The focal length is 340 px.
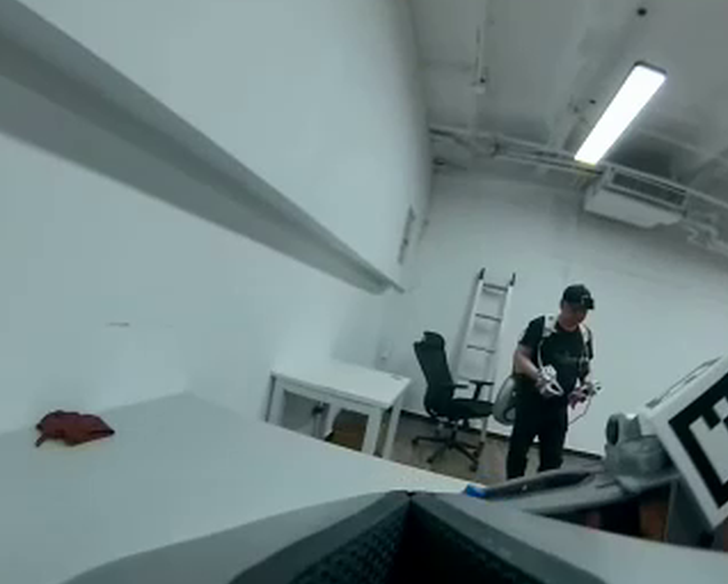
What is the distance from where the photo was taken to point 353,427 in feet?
8.63

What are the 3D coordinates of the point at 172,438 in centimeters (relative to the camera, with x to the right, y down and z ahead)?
(-46.8, 34.3, 74.3)

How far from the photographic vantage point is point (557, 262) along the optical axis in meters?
3.71

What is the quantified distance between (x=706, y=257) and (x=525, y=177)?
8.674 feet

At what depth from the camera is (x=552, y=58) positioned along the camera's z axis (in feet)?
7.05

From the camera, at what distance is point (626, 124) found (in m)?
1.91

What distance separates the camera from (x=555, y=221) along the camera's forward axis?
12.391 feet

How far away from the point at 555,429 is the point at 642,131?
2.89m

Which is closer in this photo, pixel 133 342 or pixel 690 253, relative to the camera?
pixel 133 342

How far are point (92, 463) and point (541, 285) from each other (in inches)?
162.58

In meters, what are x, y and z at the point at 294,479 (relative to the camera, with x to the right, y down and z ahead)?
(-0.164, 0.420, 0.710)

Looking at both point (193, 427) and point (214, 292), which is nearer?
point (193, 427)

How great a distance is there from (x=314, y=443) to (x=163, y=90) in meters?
0.91

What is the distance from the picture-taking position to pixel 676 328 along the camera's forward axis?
3259 millimetres

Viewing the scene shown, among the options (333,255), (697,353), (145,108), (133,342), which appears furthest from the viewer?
(697,353)

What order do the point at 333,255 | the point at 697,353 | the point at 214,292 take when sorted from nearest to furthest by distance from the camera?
the point at 214,292 < the point at 333,255 < the point at 697,353

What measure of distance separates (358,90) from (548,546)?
1.73 metres

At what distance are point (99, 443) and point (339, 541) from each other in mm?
827

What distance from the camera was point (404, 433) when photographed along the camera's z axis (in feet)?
10.16

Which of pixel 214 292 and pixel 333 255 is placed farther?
pixel 333 255

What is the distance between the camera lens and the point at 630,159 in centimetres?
301.0

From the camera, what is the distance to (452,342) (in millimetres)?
3860

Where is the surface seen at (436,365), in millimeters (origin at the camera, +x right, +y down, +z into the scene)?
(646, 658, 3010)
